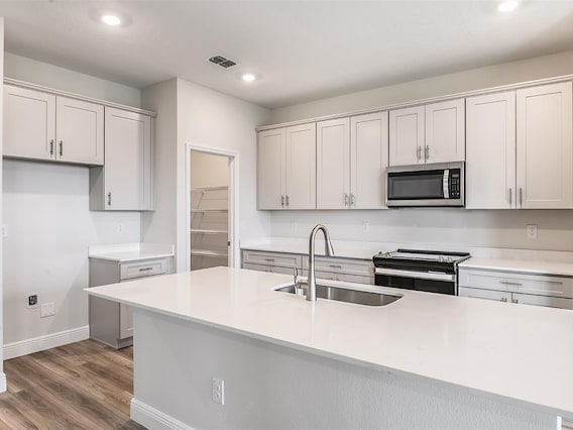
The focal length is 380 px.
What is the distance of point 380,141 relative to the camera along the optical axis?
390 cm

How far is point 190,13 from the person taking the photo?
8.69ft

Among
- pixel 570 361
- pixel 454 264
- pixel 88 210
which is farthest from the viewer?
pixel 88 210

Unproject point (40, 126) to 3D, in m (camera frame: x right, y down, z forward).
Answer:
(-2.11, -0.76, 3.26)

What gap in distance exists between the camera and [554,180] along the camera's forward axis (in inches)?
119

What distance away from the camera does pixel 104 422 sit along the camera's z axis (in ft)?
7.63

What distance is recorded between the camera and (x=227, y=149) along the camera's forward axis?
4488mm

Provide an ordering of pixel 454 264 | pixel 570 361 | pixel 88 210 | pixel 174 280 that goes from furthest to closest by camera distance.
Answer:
pixel 88 210
pixel 454 264
pixel 174 280
pixel 570 361

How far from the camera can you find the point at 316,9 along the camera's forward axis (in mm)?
2576

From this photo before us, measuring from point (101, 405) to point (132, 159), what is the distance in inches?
92.5

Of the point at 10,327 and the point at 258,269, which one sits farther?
the point at 258,269

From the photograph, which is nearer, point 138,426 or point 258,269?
point 138,426

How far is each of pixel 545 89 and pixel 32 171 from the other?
14.8ft

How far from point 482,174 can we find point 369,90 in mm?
1640

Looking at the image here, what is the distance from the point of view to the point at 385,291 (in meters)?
2.09

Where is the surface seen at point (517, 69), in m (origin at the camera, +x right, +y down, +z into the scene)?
(2.11, -1.34, 3.43)

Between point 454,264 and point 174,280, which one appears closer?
point 174,280

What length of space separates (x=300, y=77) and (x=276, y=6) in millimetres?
1351

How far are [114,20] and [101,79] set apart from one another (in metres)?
1.42

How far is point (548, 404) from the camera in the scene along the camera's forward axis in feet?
3.01

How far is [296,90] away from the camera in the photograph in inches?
170

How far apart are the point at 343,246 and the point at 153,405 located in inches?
109

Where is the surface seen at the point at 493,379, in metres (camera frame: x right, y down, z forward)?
(0.58, 0.46, 1.04)
